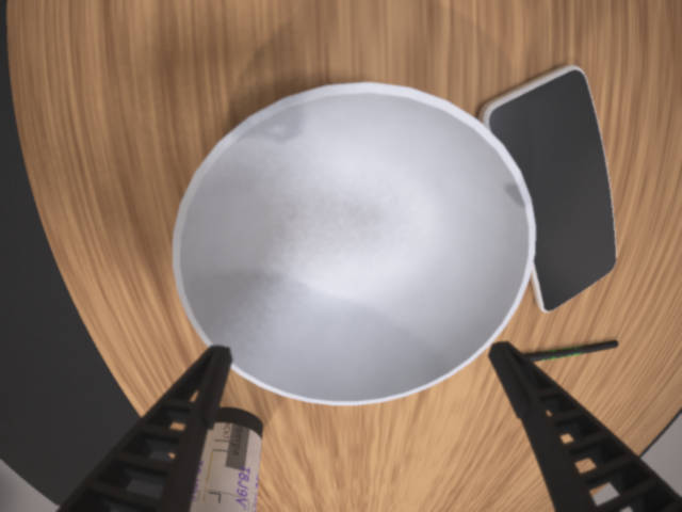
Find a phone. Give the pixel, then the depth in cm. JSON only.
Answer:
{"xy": [559, 180], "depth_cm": 14.9}

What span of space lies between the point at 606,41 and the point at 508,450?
0.386m

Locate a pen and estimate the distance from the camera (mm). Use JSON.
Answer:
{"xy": [571, 351], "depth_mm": 220}

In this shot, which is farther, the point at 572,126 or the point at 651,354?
the point at 651,354

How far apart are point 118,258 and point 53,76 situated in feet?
0.357

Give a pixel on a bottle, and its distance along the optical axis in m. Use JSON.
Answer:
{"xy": [230, 464], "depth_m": 0.188}

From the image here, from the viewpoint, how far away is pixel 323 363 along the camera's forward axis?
0.546ft

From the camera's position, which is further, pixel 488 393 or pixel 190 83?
pixel 488 393

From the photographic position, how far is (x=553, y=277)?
17.9 centimetres

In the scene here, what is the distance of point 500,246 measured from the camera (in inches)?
5.34

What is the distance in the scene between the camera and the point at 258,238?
0.504ft

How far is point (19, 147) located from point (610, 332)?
153.8 cm

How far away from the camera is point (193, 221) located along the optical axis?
4.42 inches

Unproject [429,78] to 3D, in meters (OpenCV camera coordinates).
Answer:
(0.039, -0.078, 0.132)

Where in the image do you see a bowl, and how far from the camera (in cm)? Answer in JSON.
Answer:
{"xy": [354, 243], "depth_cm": 16.5}

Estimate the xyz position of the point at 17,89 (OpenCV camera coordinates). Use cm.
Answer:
(-17.8, -9.2, 11.0)

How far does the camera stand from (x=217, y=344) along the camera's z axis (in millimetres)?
135

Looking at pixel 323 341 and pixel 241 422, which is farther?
pixel 241 422

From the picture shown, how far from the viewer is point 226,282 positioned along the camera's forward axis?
0.474 feet

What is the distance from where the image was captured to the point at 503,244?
0.134 m

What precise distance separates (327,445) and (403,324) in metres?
0.161
